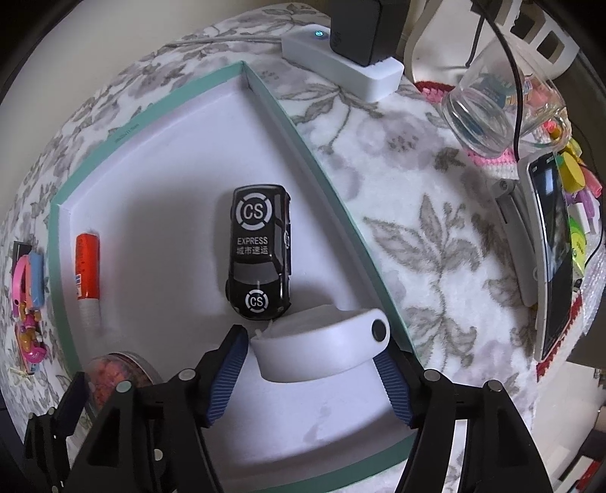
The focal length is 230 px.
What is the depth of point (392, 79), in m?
0.135
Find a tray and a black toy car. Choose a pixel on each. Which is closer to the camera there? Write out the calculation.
Tray: at (154, 190), depth ≈ 14.1 cm
Black toy car: at (257, 291), depth ≈ 11.0 cm
Comparison: 11.0 < 14.1
Answer: black toy car
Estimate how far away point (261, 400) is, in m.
0.121
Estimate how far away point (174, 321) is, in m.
0.128
